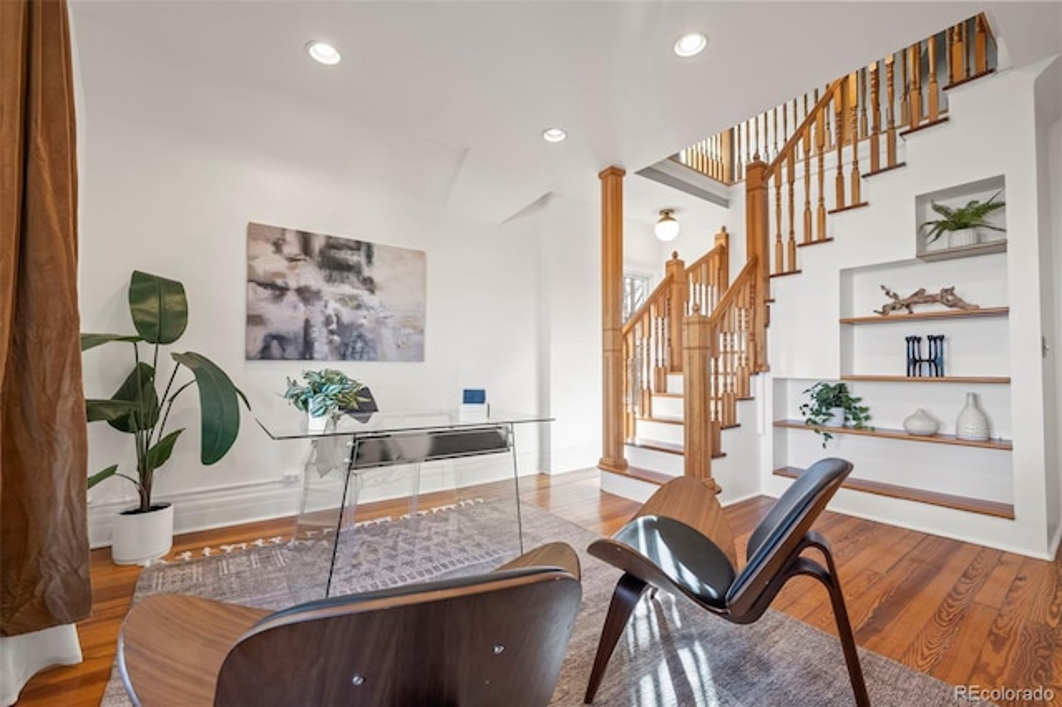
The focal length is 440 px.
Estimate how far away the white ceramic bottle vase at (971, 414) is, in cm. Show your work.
Endpoints: (973, 392), (973, 441)
Physical size ≈ 31.7 cm
Size in the image = 441 - 392 = 49 px
Depth = focal length * physical size / size in the image = 440 * 31.7 / 49 = 284.7 cm
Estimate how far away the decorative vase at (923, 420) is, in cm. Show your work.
Endpoints: (902, 423), (940, 423)
Physical size ≈ 26.0 cm
Size in the image = 940 - 902 = 38 px
Depth = focal length * physical size / size in the image = 440 * 26.0 / 38 = 301.1 cm
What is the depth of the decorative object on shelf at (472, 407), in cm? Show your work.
Endpoints: (474, 388), (474, 421)
Physical size ≈ 19.4 cm
Size in the image = 421 - 388 = 33 px
Depth = focal length * physical size / size in the image = 440 * 19.4 / 33 = 258.7 cm
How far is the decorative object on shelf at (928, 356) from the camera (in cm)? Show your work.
Endpoints: (929, 334), (929, 377)
Physical size ≈ 30.1 cm
Size in the image = 377 - 334 = 43 px
Depth = focal length * physical size / size in the image = 440 * 30.1 / 43 = 308.0 cm
